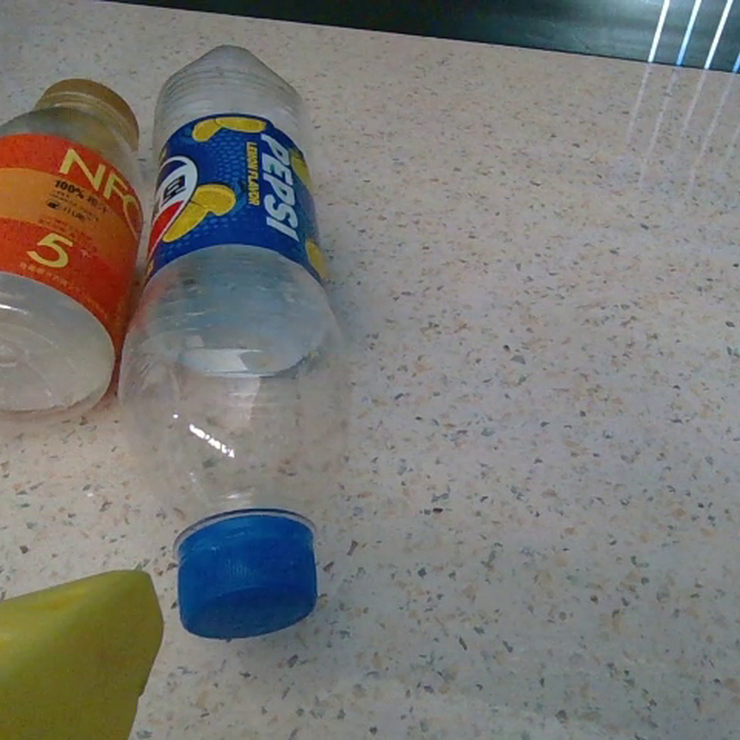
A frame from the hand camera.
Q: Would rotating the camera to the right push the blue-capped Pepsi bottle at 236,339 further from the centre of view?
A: yes
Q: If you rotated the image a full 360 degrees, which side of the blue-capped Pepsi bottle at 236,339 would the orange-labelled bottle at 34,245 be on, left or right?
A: left
